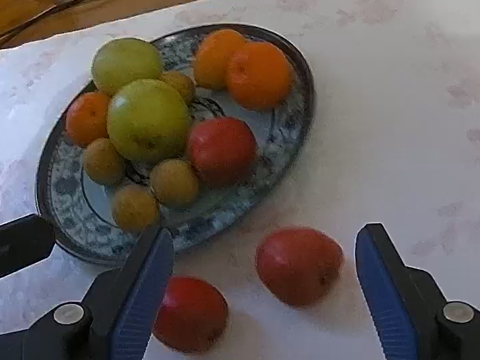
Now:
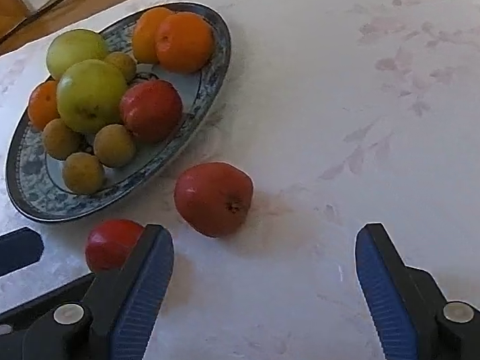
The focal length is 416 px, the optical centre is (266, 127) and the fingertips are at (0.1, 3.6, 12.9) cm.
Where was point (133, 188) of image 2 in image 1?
[200, 240]
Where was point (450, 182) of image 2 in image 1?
out of view
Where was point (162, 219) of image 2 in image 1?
[229, 275]
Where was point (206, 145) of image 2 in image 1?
[281, 197]
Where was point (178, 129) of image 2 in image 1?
[249, 174]
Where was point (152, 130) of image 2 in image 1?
[222, 174]
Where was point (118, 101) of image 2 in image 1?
[185, 136]
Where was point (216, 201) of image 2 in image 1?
[308, 274]
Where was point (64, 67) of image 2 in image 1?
[119, 83]
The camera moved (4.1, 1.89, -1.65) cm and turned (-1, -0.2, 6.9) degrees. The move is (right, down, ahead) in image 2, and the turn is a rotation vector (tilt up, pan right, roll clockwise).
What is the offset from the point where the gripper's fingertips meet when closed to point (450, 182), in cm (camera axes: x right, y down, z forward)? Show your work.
In image 1: out of view, so can't triangulate
Depth by eye ≈ 14.5 cm
Right of the camera ≈ 6.9 cm
Down from the camera ≈ 2.1 cm
Offset = (right, down, depth) - fingertips = (6.9, 2.1, 14.5) - (0.1, 3.6, 12.9) = (6.8, -1.5, 1.6) cm
Between the fingers? no
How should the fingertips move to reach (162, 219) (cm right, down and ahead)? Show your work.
In image 1: (229, 275)
Lens distortion: small
With the camera's turn undone = (229, 275) rotated by (1, 0.2, -6.9) degrees = (248, 270)
Shift in x = 248 - 162 = 86 px
Pixels from centre = 248 - 266 = -18 px
Depth = (focal length * move right - pixels from centre * move ahead) / shift = (416 * 4.1 - (-18) * (-1.65)) / 86 = (1705.6 - 29.7) / 86 = 1675.9 / 86 = 19.5 cm
Right of the camera ≈ -5.1 cm
Down from the camera ≈ 4.5 cm
Offset = (right, down, depth) - fingertips = (-5.1, 4.5, 19.5) - (0.1, 3.6, 12.9) = (-5.2, 0.9, 6.6) cm
Between the fingers? no
